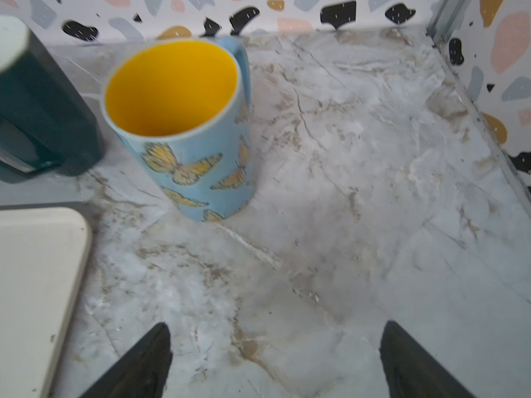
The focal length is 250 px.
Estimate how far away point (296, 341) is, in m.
0.188
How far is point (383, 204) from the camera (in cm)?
24.0
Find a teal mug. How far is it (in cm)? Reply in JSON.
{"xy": [17, 121], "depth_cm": 18.2}
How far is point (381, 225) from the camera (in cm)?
23.0
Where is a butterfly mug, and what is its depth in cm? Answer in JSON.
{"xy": [176, 94], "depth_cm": 19.0}
